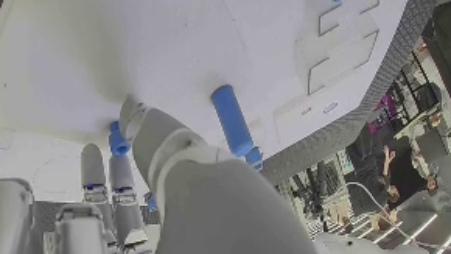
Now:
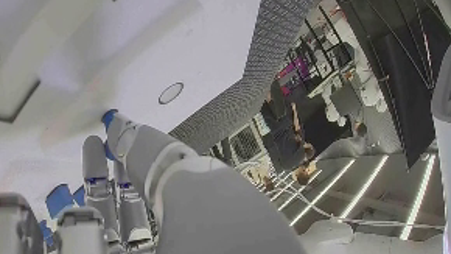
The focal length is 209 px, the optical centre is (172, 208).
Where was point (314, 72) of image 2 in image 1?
[402, 112]
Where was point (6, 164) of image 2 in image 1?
[259, 116]
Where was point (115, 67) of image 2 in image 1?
[323, 87]
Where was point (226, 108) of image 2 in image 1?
[338, 129]
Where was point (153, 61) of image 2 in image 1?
[333, 88]
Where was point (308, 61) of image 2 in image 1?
[396, 100]
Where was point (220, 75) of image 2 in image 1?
[348, 103]
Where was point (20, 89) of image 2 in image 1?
[316, 83]
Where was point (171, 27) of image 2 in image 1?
[345, 74]
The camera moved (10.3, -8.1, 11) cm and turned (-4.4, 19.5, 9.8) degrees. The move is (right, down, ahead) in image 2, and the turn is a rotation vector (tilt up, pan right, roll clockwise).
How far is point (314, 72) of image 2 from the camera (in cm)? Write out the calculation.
In image 1: (402, 112)
Lens distortion: too large to triangulate
Depth ≈ 220.9 cm
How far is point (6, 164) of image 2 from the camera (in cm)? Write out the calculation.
In image 1: (259, 116)
Lens distortion: too large to triangulate
Depth ≈ 10.0 cm
